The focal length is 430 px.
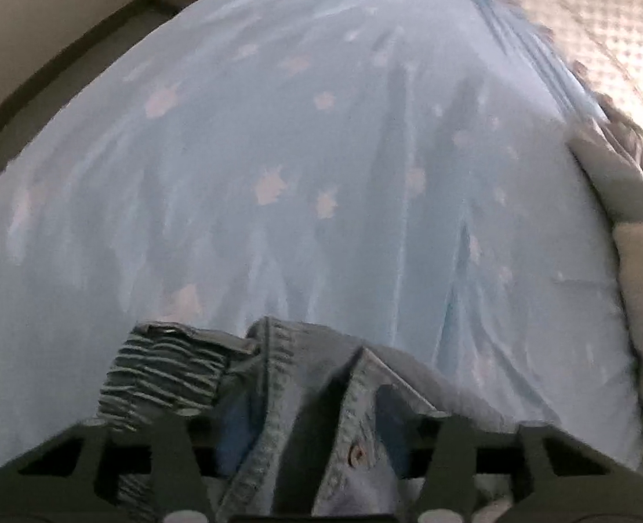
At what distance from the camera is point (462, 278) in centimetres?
42.0

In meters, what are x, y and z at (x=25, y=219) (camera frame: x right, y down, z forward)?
(-0.199, -0.032, 0.237)

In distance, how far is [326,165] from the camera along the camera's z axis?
1.269 feet

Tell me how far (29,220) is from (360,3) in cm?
55.2

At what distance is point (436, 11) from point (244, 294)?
0.73 meters

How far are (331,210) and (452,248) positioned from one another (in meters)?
0.14

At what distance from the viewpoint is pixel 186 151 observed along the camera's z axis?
0.32 m

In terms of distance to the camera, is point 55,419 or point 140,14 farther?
point 140,14

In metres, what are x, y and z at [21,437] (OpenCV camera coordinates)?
(-0.173, 0.098, 0.185)

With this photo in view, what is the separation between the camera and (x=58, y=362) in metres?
0.21

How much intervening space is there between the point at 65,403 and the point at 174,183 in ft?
0.57

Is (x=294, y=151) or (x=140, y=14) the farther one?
(x=140, y=14)

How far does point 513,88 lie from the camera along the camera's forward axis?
74.2 centimetres

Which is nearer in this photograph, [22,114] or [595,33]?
[22,114]

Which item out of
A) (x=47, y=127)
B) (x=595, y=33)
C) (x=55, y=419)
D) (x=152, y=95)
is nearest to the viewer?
(x=55, y=419)

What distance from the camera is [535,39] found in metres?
1.04

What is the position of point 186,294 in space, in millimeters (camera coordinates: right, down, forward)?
(-90, 21, 276)

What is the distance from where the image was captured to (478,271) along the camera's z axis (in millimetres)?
439

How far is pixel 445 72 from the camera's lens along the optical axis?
23.69 inches

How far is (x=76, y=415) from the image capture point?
0.21 meters

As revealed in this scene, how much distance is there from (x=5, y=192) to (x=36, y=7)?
698 millimetres

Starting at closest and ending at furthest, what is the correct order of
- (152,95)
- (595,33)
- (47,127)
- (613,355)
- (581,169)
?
1. (47,127)
2. (152,95)
3. (613,355)
4. (581,169)
5. (595,33)

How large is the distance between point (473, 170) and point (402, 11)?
13.17 inches
